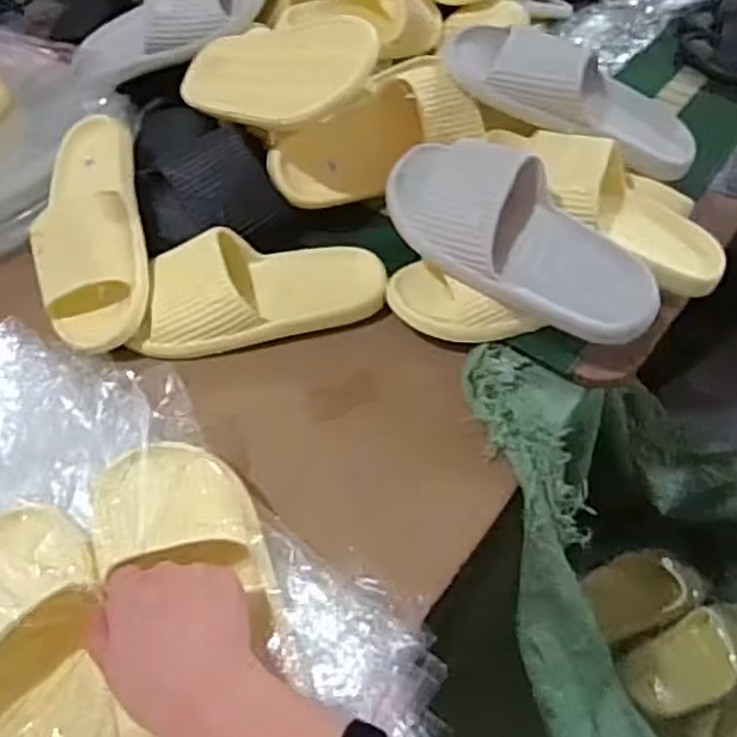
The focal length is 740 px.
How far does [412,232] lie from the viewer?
0.669 meters

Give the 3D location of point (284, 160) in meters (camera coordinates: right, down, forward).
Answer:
(-0.084, -0.208, 0.732)

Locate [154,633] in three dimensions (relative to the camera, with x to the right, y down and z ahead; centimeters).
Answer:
(-11.5, 14.3, 41.4)

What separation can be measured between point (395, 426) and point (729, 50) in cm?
82.2

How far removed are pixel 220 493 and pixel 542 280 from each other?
317 mm

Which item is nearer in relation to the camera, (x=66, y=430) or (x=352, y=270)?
(x=66, y=430)

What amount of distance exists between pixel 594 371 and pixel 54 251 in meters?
0.505

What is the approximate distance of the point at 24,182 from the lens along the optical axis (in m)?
0.811

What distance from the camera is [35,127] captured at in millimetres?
852

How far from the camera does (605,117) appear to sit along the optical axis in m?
0.746

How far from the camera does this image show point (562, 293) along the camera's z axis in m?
0.619

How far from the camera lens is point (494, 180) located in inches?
24.22

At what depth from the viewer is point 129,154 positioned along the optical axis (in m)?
0.735

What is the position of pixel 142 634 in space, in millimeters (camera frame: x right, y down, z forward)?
(-122, 144, 417)

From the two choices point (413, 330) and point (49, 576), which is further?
point (413, 330)

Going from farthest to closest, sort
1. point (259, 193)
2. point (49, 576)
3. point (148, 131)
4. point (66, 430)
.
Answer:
point (148, 131)
point (259, 193)
point (66, 430)
point (49, 576)

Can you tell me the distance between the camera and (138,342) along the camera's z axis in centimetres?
66.7

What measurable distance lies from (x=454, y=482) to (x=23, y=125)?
2.146ft

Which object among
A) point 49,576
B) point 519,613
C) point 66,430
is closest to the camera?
point 49,576

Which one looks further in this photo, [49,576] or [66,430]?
[66,430]

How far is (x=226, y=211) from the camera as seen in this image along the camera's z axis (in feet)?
2.335

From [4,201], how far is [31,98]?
0.566ft

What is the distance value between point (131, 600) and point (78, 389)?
23.4 cm
